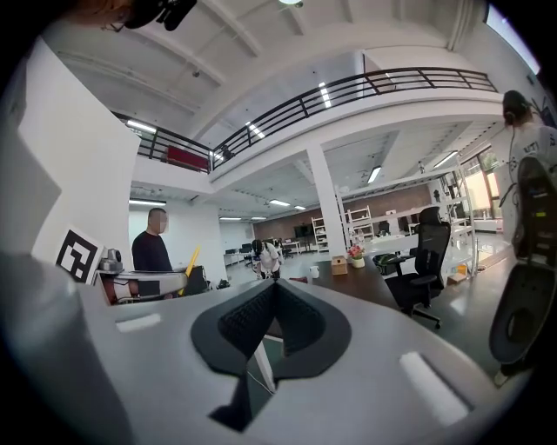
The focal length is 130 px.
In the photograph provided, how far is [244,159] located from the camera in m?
2.21

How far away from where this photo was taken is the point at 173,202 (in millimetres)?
3085

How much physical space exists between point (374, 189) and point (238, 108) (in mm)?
5323

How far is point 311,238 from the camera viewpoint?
5.64 metres

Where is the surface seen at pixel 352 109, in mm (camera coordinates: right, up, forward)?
(991, 1495, 1327)

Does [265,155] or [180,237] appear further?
[180,237]

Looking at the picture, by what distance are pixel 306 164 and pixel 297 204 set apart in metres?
2.91

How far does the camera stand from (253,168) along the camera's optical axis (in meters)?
2.19

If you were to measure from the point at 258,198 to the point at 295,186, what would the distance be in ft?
4.39

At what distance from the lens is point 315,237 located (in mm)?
5520

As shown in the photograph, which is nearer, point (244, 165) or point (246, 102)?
point (244, 165)

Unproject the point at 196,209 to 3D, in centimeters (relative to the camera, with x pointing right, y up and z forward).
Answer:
(-253.2, 32.1, 365.6)

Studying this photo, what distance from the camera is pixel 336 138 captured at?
5.098 feet

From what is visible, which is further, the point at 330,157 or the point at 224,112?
the point at 224,112

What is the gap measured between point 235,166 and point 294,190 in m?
2.41

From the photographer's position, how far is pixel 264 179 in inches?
122.57

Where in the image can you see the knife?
(190,271)

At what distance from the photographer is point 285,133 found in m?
1.81
